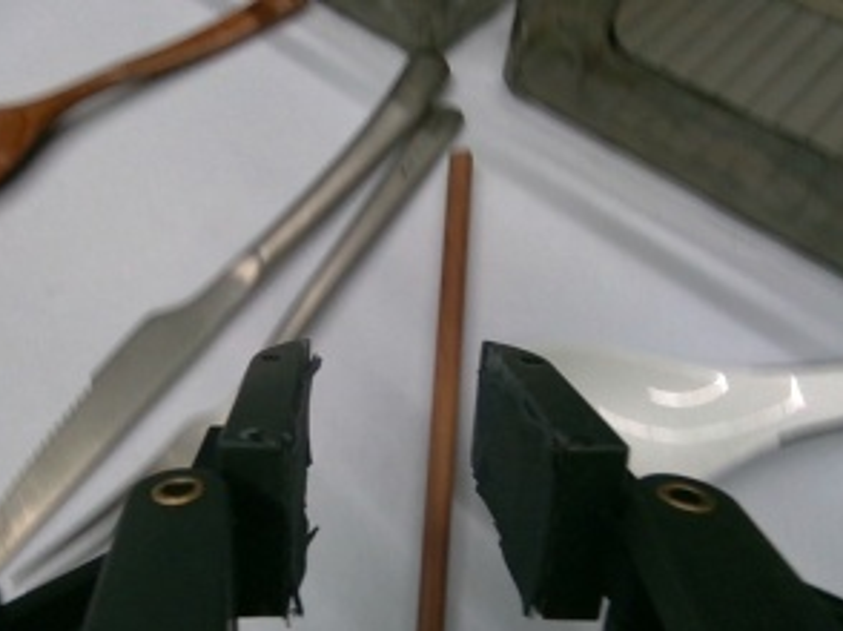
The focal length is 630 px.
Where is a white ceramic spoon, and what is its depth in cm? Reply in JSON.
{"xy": [729, 394], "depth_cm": 15.0}
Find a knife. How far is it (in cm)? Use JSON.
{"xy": [199, 345], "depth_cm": 17.9}
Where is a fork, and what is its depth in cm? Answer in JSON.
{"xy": [356, 239], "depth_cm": 19.0}
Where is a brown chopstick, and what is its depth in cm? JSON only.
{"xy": [443, 431], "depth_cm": 16.0}
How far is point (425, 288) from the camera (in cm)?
18.4
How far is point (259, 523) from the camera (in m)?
0.071
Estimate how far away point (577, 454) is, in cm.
6.9
